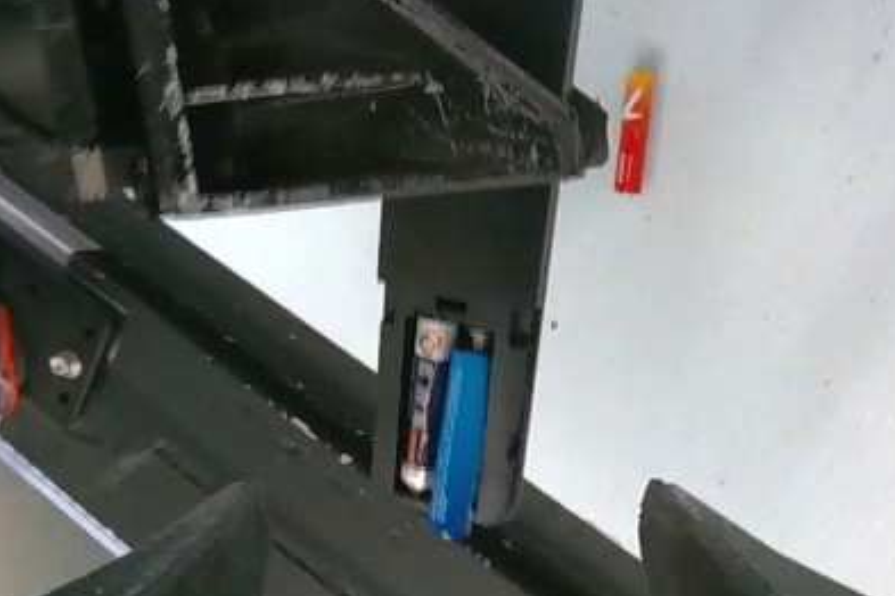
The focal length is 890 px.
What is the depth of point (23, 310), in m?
0.446
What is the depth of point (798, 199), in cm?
31.4
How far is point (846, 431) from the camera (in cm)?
32.5
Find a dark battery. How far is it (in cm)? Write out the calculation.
Location: (433, 346)
Opposite edges: (413, 492), (437, 319)
Span in the image = √((437 − 413)² + (492 − 319)²) = 175 px
True span ≈ 4.4 cm
Depth = focal length × true span ÷ span in the image = 890 × 4.4 ÷ 175 = 22.4 cm
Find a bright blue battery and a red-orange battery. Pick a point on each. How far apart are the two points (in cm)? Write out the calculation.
Bright blue battery: at (467, 387), depth ≈ 20.8 cm
Red-orange battery: at (641, 85), depth ≈ 31.7 cm
Difference in the image plane ≈ 12.6 cm
Depth difference = 31.7 − 20.8 = 10.9 cm
Total distance = √(difference in the image plane² + depth difference²) = √(12.6² + 10.9²) = 16.7 cm
